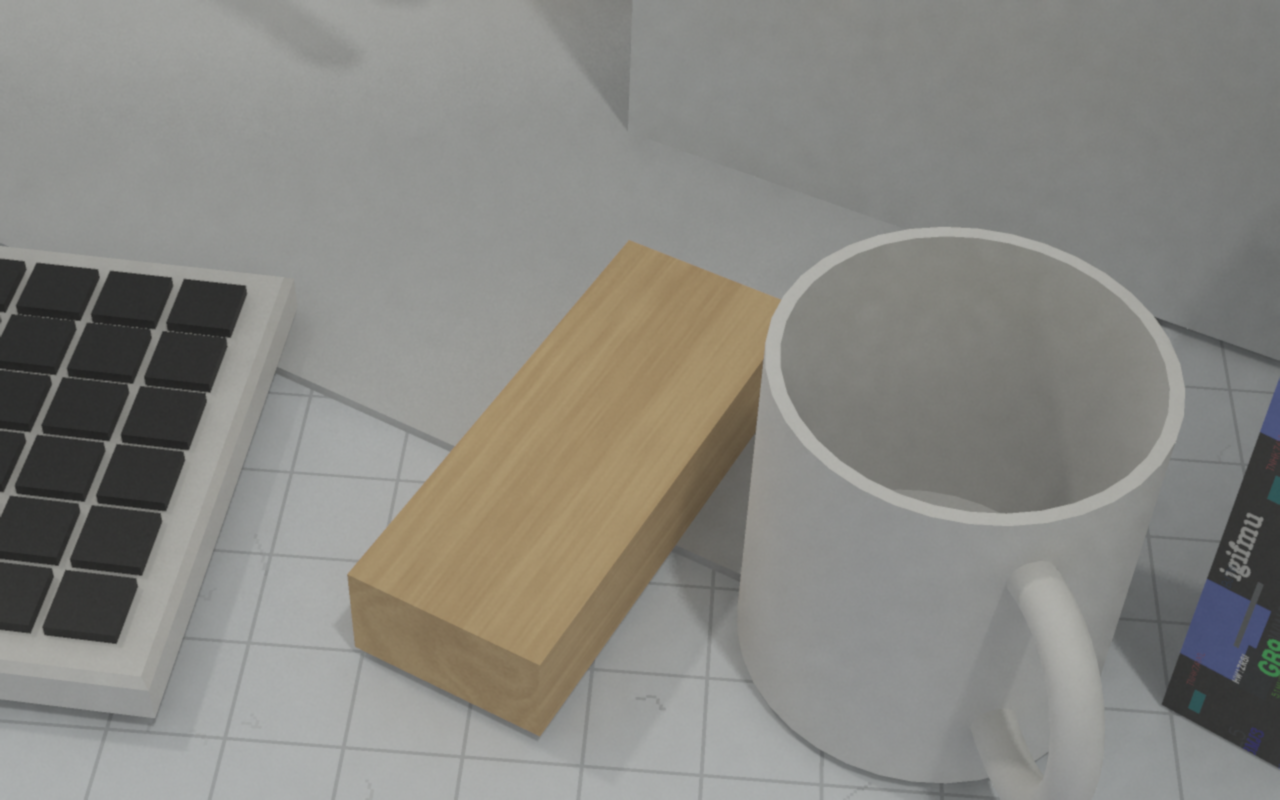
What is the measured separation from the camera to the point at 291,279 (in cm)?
53.3

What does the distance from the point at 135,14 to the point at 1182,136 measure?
312mm

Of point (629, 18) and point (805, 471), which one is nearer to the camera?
point (805, 471)

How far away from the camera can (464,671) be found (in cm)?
45.2

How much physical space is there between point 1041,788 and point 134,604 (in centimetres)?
19.8

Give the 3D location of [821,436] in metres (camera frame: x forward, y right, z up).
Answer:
(0.476, 0.041, -0.008)

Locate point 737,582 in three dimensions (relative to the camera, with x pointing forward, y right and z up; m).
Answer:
(0.489, 0.023, -0.043)

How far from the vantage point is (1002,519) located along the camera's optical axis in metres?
0.388

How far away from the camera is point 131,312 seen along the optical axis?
0.516 m

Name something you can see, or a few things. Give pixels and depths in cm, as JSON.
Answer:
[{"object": "block", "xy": [568, 489], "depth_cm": 46.9}]

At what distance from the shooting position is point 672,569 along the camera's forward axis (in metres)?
0.491

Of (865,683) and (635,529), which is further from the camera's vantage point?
(635,529)

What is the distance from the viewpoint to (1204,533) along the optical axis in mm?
504

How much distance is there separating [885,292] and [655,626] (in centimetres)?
9.4

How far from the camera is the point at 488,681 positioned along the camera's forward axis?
1.475 feet

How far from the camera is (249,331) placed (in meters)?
0.517

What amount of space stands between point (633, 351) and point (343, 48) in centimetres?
17.5

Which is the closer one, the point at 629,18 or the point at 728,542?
the point at 728,542
